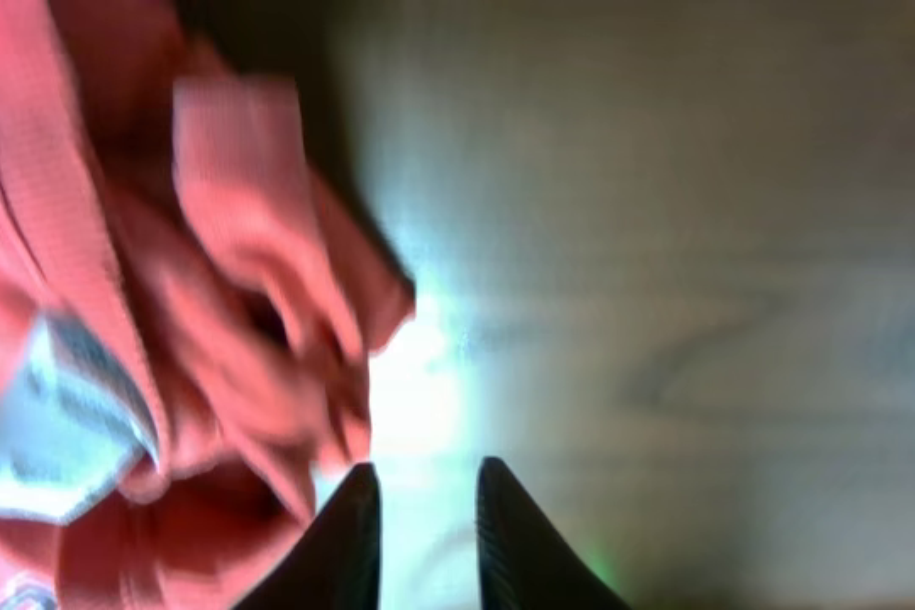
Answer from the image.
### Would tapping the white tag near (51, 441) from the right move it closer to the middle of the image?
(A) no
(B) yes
A

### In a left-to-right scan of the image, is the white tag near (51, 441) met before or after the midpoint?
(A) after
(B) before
B

